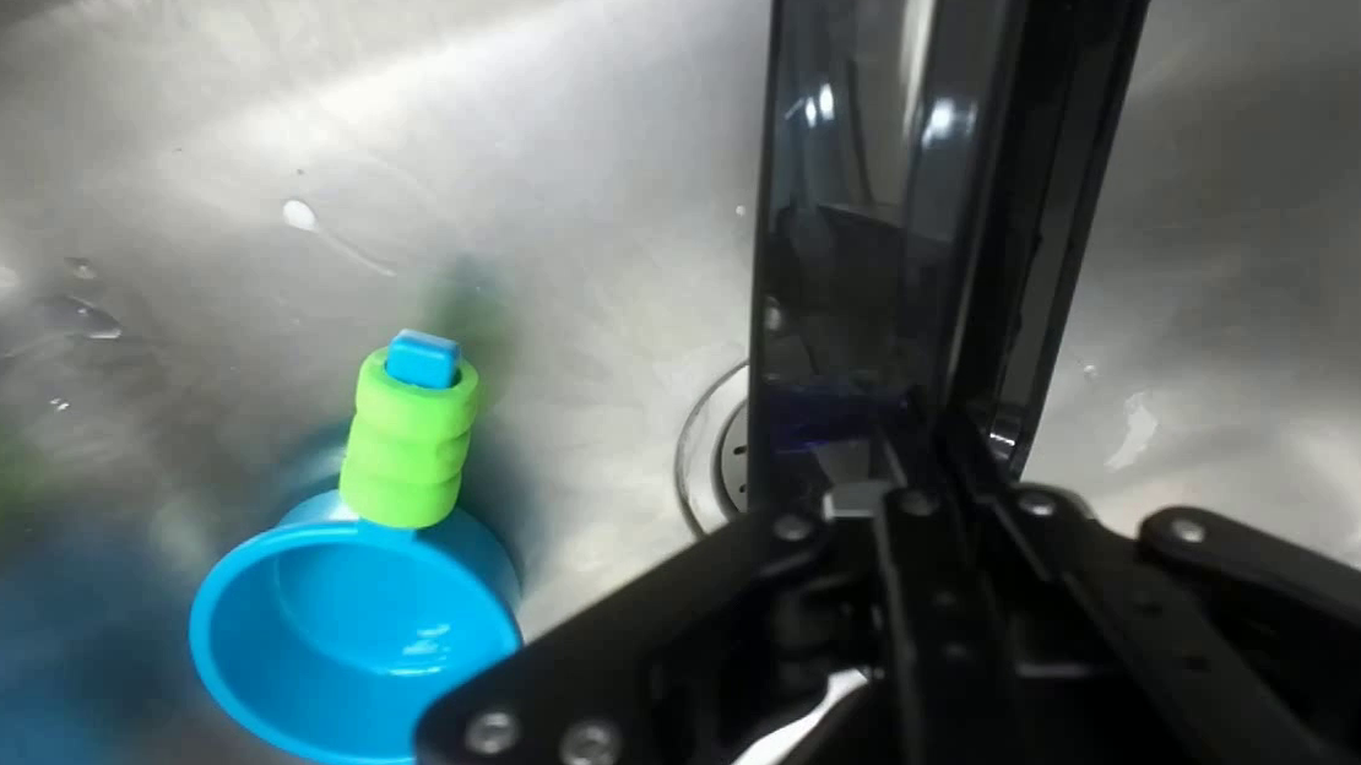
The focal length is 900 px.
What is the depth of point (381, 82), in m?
0.282
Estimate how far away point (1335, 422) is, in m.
0.353
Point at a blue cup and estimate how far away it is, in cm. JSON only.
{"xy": [353, 620], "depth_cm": 37.9}
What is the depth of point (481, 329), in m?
0.323
